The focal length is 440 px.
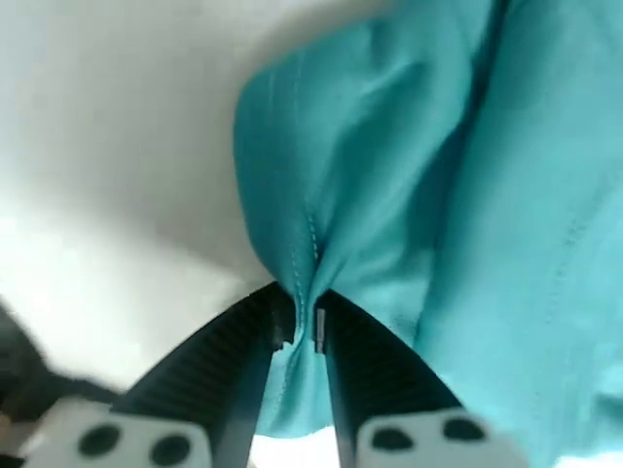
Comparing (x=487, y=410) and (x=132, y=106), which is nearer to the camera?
(x=132, y=106)

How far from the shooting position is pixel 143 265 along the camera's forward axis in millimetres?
131

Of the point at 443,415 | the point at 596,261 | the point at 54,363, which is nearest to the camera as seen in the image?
the point at 443,415

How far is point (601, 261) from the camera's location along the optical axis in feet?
0.417

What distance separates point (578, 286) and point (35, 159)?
155 mm

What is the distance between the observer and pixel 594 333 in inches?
5.46

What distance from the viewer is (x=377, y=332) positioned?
0.356 ft

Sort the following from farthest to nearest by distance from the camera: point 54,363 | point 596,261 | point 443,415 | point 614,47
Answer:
1. point 54,363
2. point 596,261
3. point 614,47
4. point 443,415

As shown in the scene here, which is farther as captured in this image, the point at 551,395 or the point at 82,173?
the point at 551,395

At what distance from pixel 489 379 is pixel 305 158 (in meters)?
0.098

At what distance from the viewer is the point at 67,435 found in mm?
73

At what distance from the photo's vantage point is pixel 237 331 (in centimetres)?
10.9

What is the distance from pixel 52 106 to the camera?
0.346 ft

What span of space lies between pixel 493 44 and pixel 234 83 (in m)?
0.060

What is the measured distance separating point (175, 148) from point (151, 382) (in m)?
0.054

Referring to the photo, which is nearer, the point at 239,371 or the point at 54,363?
the point at 239,371

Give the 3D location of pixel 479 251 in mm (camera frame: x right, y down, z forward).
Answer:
(48, 6, 123)

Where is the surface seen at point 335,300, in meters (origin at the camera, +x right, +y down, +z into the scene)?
(0.008, 0.020, 0.124)

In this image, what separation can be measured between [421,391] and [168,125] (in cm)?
8.2

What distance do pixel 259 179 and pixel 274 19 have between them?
0.039 m

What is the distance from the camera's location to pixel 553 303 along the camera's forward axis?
134 mm

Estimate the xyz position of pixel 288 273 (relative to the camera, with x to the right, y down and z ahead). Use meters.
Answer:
(-0.005, 0.013, 0.125)

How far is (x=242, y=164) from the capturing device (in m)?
0.112
